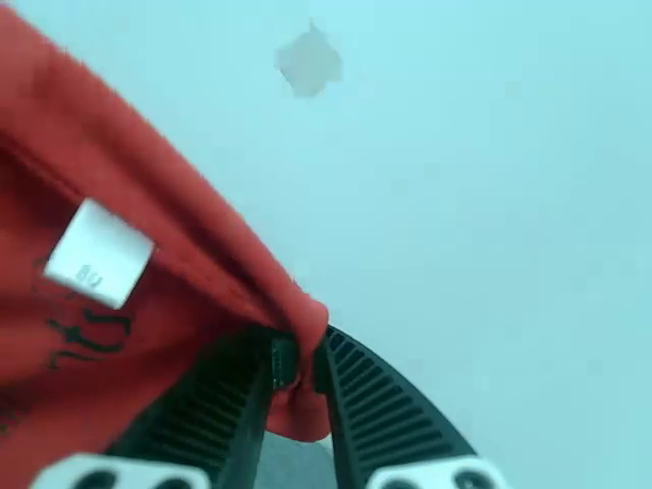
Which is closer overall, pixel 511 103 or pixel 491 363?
pixel 511 103

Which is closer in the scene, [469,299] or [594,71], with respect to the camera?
[594,71]

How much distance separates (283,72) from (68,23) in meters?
0.244

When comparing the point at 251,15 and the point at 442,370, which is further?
the point at 442,370

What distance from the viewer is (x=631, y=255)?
0.527 meters

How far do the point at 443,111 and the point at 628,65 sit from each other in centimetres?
18.9

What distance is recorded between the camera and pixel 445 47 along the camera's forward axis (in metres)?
0.497

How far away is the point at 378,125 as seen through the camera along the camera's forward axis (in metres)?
0.526

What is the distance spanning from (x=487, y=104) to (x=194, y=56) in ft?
1.083

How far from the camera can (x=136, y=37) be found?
0.512m

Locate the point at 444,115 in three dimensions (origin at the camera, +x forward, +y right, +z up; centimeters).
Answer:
(51.4, 12.1, 14.5)

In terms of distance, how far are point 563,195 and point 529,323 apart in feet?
0.529

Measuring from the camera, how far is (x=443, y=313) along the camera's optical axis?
1.905ft

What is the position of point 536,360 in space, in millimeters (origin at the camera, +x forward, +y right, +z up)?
(579, 252, -145)

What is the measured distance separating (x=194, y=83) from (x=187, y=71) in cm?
1.3

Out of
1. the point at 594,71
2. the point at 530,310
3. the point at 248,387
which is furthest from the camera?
the point at 530,310

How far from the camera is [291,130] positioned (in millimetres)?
537

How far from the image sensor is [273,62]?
514 millimetres

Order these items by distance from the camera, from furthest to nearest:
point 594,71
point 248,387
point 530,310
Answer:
point 530,310 → point 594,71 → point 248,387

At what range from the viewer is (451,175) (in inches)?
20.94

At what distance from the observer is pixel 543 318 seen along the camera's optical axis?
1.848 feet

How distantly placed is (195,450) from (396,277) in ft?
1.663

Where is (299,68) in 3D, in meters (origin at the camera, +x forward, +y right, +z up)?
(0.515, -0.042, 0.197)
